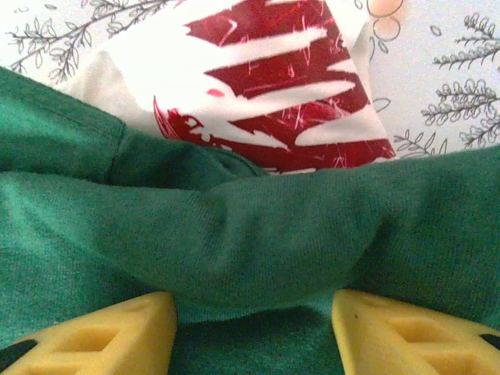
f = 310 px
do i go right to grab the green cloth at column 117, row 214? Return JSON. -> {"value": false}
